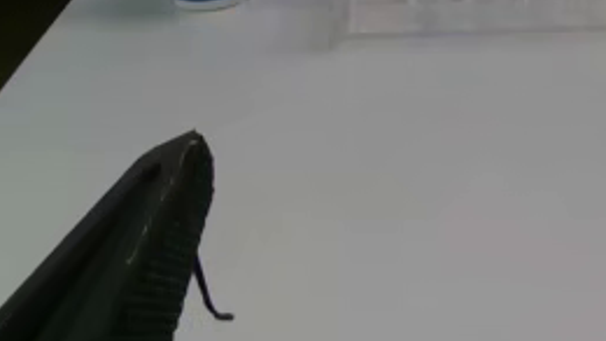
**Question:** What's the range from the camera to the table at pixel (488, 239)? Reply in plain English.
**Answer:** The camera is 13 in from the table at pixel (488, 239).

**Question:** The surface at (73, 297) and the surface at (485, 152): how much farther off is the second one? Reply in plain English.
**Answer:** 12 in more distance.

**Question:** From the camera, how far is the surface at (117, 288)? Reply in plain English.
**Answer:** The depth is 3 in.

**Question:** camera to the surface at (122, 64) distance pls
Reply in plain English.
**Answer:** 20 in.

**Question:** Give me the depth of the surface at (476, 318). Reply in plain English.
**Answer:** About 12 in from the camera.

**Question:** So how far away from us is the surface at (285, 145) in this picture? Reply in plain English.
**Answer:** The depth is 16 in.

